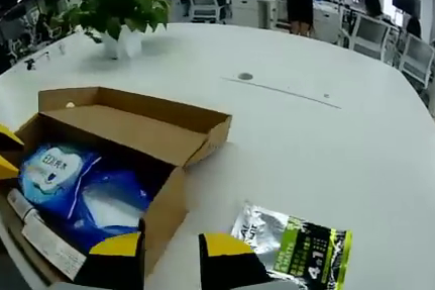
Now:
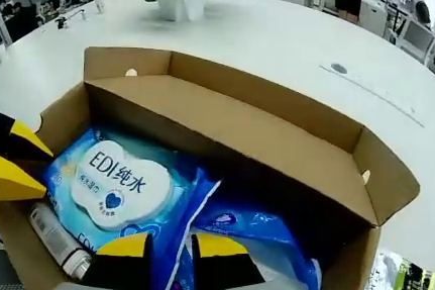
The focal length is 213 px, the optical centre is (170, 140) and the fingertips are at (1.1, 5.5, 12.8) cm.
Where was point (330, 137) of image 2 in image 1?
[194, 127]
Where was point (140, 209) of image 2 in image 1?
[63, 177]
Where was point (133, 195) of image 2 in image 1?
[61, 171]
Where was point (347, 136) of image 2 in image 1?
[209, 124]
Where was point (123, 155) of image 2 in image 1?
[60, 153]
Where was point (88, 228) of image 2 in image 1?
[38, 195]
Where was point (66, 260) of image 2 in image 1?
[25, 215]
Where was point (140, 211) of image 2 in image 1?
[63, 178]
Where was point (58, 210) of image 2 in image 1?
[23, 190]
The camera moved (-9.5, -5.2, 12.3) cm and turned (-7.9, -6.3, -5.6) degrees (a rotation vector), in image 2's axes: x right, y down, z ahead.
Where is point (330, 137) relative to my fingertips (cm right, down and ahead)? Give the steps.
Match in image 1: (194, 127)
Lens distortion: too large to triangulate
Depth by eye ≈ 20.2 cm
Right of the camera ≈ 19.2 cm
Down from the camera ≈ -0.4 cm
From the fingertips = (right, down, depth) − fingertips = (19.2, -0.4, 20.2) − (1.1, 5.5, 12.8) = (18.1, -5.9, 7.4) cm
Between the fingers? no
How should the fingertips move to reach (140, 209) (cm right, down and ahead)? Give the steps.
Match in image 1: (63, 177)
Lens distortion: significant, but it mostly cancels in the depth
Without the rotation = (63, 177) rotated by (7.9, 6.3, 5.6) degrees = (90, 137)
Parallax in y = 137 − 209 = -72 px
Pixels from centre = 137 − 140 = -3 px
Depth = (focal length × move down − pixels from centre × move ahead) ÷ parallax = (213 × (-5.2) − (-3) × 12.3) ÷ (-72) = (-1107.6 − (-36.9)) ÷ (-72) = -1070.7 ÷ (-72) = 14.9 cm
Right of the camera ≈ -2.2 cm
Down from the camera ≈ 5.0 cm
From the fingertips = (right, down, depth) − fingertips = (-2.2, 5.0, 14.9) − (1.1, 5.5, 12.8) = (-3.3, -0.5, 2.1) cm
Between the fingers? no
